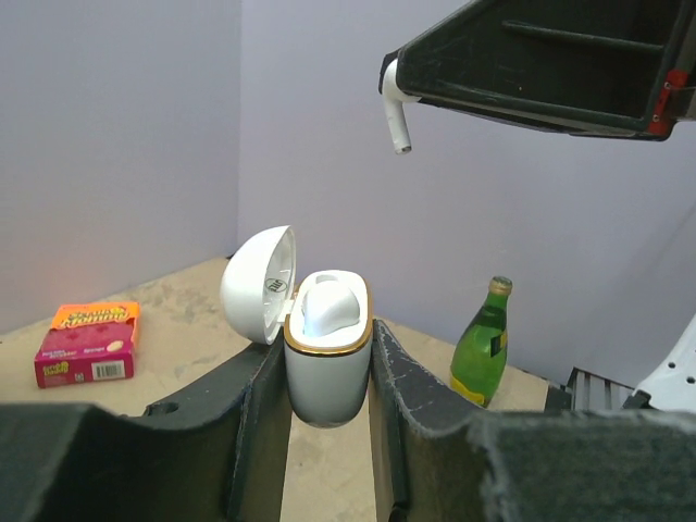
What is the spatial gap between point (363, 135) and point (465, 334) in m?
0.398

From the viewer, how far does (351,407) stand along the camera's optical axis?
10.7 centimetres

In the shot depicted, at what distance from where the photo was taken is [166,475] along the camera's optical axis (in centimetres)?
4.7

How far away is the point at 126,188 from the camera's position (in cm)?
70.1

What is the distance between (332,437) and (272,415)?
1.451ft

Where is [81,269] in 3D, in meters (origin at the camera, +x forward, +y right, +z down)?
(0.673, -0.439, 0.008)

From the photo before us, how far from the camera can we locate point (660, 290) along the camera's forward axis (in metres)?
0.603

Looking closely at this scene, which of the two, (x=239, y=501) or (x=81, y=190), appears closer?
(x=239, y=501)

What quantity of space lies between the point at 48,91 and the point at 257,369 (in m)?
0.653

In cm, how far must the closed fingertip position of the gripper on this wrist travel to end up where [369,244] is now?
66.7

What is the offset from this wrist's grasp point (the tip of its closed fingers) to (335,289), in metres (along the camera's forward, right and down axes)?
(-0.037, 0.003, -0.018)

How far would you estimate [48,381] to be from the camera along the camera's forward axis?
0.508 meters

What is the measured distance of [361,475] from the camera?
1.503ft

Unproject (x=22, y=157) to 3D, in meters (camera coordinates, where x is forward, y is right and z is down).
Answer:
(0.556, -0.442, -0.142)

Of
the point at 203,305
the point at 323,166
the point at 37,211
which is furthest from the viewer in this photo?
the point at 323,166

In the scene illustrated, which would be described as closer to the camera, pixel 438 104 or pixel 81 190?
pixel 438 104

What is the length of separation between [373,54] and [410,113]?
0.117 meters

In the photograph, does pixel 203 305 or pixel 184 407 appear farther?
pixel 203 305

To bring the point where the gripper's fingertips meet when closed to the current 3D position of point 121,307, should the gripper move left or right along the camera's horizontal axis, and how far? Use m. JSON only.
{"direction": "left", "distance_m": 0.341}

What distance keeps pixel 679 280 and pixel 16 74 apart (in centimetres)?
91.9

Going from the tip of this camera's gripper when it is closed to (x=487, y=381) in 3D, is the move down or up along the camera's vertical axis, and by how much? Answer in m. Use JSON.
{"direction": "down", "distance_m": 0.128}

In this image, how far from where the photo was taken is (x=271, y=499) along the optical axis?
95mm

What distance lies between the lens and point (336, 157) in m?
0.795

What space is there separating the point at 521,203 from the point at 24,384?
0.723 metres

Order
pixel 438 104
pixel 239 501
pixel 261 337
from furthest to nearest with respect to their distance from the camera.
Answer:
pixel 438 104
pixel 261 337
pixel 239 501

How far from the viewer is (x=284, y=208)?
0.887 m

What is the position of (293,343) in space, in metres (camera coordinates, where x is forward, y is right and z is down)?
(0.103, -0.015, 0.019)
